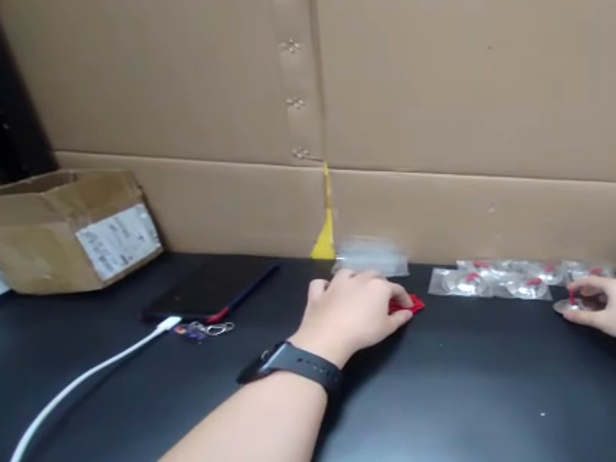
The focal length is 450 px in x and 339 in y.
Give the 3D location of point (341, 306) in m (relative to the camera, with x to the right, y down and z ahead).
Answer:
(0.031, 0.090, 0.423)

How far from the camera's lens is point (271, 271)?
0.655m

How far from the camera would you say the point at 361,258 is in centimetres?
63.1

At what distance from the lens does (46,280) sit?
626mm

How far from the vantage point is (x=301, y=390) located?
1.110 ft

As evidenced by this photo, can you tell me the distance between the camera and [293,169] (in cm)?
62.3

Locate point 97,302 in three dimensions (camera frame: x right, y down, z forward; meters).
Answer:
(-0.220, 0.112, 0.646)

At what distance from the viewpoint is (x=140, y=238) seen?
26.62 inches

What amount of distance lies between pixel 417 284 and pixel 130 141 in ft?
1.336

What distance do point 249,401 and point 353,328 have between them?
10.4 centimetres

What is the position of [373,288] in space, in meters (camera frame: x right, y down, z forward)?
(0.061, 0.073, 0.438)

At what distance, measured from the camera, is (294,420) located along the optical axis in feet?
1.040

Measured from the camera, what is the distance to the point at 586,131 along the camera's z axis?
0.482 m

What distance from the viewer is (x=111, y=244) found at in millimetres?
638
